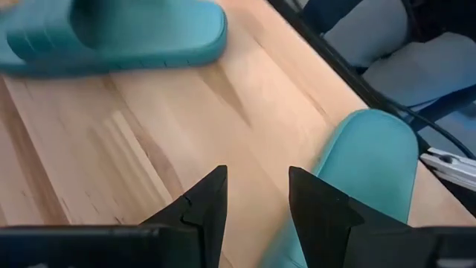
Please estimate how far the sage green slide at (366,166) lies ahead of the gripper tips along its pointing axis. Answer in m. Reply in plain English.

The forward offset of the sage green slide at (366,166) from the gripper's fingertips along the gripper's axis is 0.099 metres.

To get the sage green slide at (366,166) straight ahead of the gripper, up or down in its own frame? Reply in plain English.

For pointing at the sage green slide at (366,166), the required vertical shift in gripper coordinates is down.

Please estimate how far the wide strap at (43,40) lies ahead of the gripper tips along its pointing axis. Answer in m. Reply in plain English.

The forward offset of the wide strap at (43,40) from the gripper's fingertips along the gripper's axis is 0.142 metres.

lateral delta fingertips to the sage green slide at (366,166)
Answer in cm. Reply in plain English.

The lateral offset of the sage green slide at (366,166) from the gripper fingertips is 10.4 centimetres right.

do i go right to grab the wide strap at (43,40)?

No.

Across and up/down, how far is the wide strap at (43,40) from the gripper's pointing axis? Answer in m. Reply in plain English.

In the gripper's frame, pointing the fingers straight at the wide strap at (43,40) calls for a shift of 0.194 metres left and 0.063 metres up.

